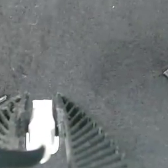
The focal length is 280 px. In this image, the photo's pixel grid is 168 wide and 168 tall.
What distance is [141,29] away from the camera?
0.179 meters

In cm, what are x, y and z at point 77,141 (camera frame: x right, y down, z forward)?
(-0.2, 2.1, 10.2)

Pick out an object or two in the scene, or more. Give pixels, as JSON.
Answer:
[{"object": "small white plug", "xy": [43, 128]}]

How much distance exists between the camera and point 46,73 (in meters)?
0.181

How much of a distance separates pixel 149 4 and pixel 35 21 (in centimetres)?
7.3

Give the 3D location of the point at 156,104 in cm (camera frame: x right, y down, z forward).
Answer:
(4.7, 1.3, 18.8)

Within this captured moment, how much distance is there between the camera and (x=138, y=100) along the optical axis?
0.187m

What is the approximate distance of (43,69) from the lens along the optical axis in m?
0.181

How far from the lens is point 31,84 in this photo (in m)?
0.182

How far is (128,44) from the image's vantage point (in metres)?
0.180

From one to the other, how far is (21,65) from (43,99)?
0.088 feet

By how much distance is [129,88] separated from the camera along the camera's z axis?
0.186 m

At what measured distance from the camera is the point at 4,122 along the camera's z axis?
0.110m

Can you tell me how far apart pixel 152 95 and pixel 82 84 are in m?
0.045

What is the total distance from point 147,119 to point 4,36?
108 mm
